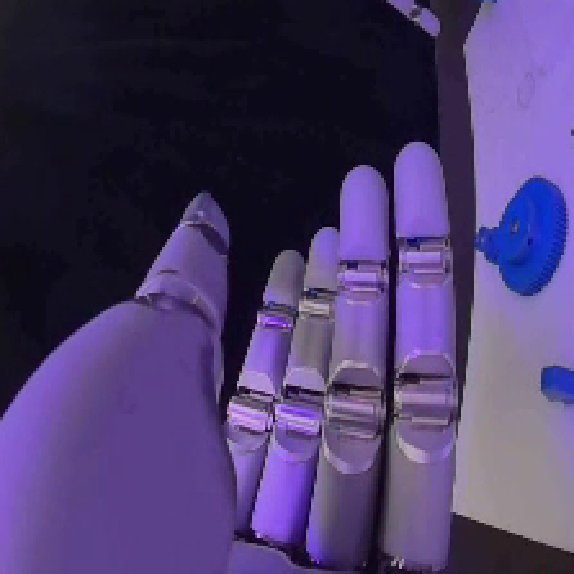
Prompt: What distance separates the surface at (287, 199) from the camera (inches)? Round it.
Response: 23 in

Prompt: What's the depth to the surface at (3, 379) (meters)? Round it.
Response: 0.47 m

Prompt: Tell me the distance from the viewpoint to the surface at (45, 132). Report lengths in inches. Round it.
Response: 24 in

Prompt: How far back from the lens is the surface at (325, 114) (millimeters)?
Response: 630 mm

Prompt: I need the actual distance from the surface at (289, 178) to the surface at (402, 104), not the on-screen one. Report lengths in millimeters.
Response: 263 mm

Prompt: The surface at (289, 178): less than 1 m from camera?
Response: Yes

